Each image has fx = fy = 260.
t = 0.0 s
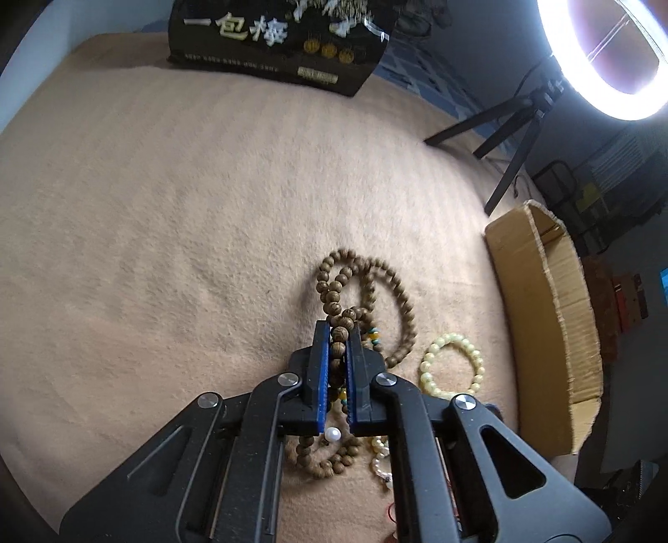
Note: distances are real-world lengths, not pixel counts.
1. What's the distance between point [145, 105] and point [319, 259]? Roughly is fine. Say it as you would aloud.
twenty-one centimetres
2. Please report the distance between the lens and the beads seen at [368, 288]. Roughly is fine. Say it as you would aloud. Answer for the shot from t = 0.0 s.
sixteen centimetres
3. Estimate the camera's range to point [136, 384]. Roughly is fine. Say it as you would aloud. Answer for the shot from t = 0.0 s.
nine centimetres
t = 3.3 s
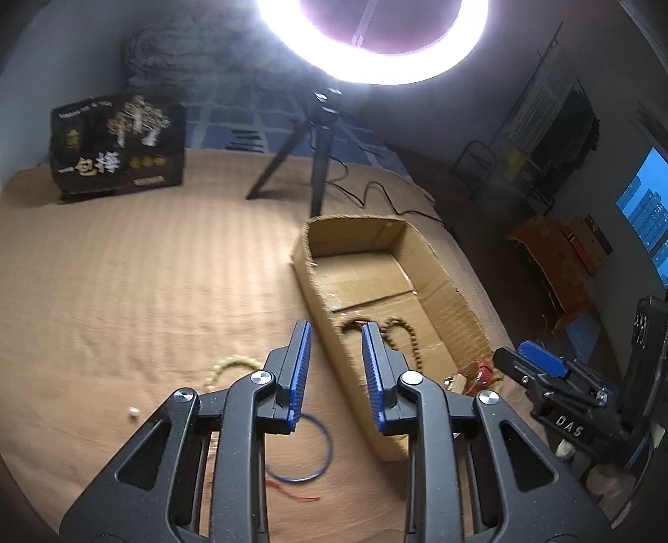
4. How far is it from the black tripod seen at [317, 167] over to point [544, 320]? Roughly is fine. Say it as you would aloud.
one hundred forty-six centimetres
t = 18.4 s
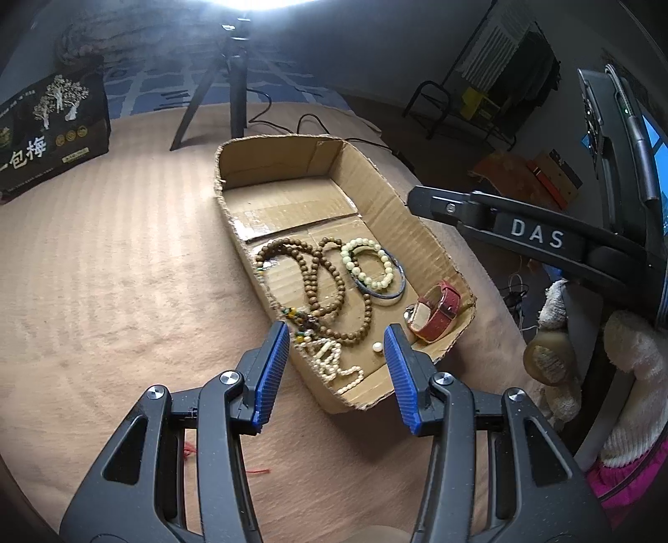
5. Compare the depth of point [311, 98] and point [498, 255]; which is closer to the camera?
point [311, 98]
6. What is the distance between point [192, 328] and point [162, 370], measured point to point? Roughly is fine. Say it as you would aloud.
four centimetres
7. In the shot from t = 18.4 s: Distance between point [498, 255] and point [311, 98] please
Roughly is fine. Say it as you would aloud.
one hundred six centimetres
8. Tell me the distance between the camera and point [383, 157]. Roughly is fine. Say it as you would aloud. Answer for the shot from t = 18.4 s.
forty-five centimetres
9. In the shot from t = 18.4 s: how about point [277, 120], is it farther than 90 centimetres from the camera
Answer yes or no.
no
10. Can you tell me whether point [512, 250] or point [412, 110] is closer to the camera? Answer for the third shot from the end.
point [512, 250]
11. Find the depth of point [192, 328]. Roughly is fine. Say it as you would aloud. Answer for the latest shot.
eighteen centimetres
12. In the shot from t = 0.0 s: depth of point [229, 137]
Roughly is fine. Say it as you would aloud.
seventeen centimetres
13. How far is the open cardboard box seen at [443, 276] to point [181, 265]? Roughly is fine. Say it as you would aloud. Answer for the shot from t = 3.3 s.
thirty-two centimetres
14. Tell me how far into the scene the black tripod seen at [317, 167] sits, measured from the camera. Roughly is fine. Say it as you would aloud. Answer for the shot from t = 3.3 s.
thirty-two centimetres
